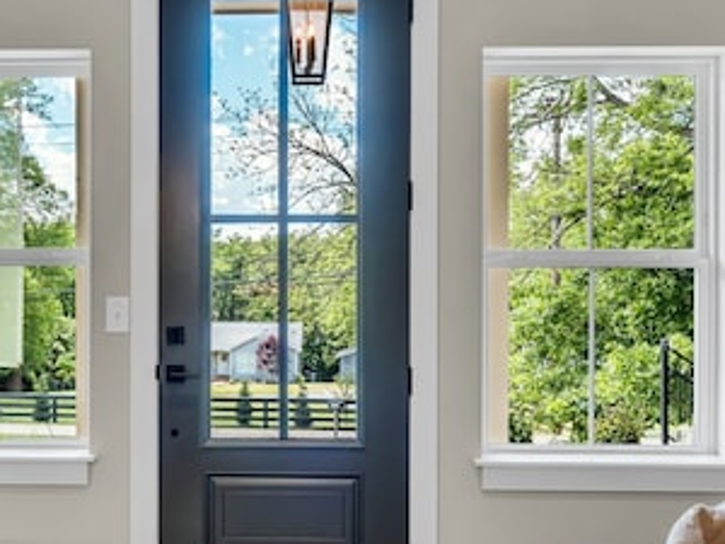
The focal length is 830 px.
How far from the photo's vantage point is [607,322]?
305cm

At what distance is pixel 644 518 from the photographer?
2.90 metres

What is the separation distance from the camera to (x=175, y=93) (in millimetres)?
2918

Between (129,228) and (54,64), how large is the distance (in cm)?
69

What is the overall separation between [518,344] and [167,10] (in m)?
1.73

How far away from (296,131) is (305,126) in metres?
0.04

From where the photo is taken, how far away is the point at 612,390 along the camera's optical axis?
3055 millimetres

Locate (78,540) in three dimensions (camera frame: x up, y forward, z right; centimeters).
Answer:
(-95, 282, -101)

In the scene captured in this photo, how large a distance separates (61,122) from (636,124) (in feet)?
6.89

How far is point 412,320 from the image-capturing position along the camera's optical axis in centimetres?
291

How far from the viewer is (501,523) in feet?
9.45

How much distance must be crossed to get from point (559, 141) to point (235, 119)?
117 centimetres

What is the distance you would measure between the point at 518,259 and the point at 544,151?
411 mm

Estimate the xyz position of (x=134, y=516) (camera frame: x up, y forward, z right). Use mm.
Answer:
(-859, 2814, -805)

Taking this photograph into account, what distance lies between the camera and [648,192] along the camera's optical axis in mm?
3080

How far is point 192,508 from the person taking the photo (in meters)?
2.85

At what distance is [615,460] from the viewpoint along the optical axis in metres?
2.93

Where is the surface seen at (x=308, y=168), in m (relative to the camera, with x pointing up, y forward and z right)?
(0.36, 2.95, -0.20)
